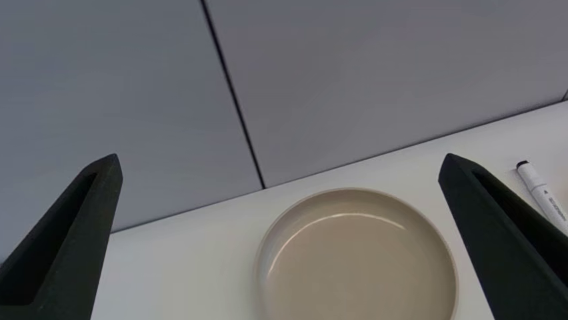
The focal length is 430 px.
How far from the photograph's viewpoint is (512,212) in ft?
0.324

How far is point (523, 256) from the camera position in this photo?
0.087 m

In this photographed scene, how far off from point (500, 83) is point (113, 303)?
537mm

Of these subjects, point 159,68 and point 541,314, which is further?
point 159,68

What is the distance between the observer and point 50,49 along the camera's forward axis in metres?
0.346

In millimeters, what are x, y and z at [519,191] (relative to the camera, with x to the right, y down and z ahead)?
(275, 37, 520)

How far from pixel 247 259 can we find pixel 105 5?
0.321 meters

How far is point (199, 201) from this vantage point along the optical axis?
56.2 centimetres

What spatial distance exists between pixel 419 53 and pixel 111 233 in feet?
1.456

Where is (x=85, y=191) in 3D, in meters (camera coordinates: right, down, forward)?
(-0.048, 0.007, 0.100)

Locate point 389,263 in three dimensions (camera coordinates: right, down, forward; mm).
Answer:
(117, 116, 483)

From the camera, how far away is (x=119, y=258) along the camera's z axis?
546 mm

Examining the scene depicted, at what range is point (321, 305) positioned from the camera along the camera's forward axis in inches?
18.27

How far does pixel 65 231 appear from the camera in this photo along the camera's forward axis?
88mm

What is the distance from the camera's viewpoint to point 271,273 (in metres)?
0.489

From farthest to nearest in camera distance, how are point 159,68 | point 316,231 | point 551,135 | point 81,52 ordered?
point 551,135 > point 316,231 > point 159,68 > point 81,52

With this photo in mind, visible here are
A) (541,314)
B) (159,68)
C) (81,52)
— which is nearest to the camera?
(541,314)

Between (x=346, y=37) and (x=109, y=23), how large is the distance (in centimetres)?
21.1

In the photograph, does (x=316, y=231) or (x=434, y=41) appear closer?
(x=434, y=41)

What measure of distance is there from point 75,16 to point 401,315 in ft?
1.350

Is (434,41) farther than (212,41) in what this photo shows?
Yes

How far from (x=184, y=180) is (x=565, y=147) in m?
0.466

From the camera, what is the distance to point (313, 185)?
0.569 metres
